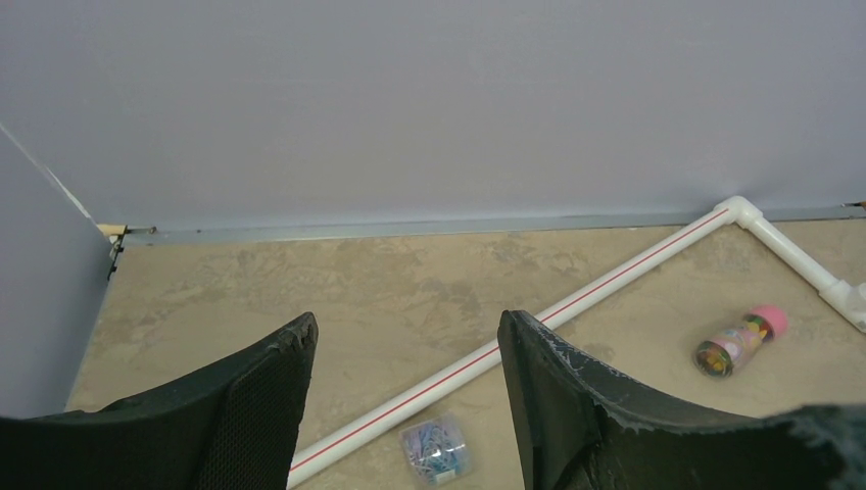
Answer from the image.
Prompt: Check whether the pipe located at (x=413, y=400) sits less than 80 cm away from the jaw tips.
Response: Yes.

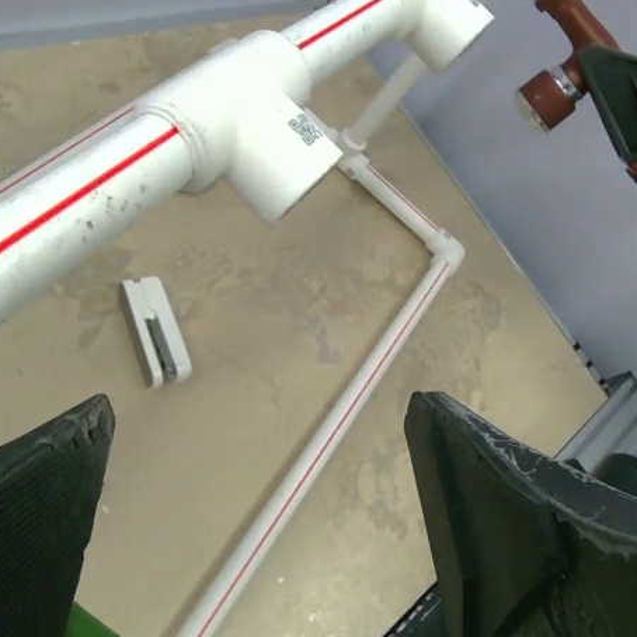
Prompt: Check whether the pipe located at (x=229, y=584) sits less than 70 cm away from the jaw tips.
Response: Yes.

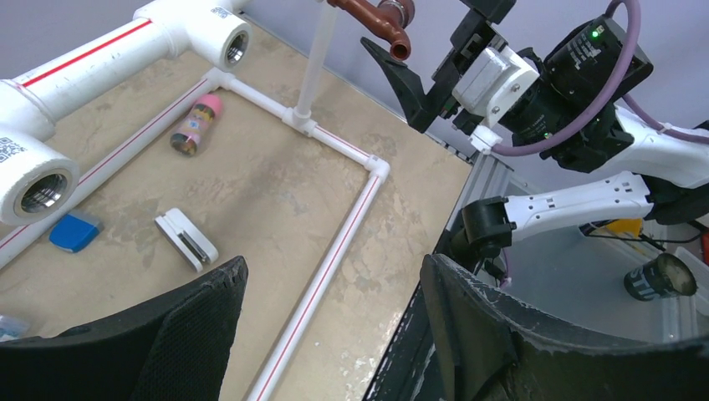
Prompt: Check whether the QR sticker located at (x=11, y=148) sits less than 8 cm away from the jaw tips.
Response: No.

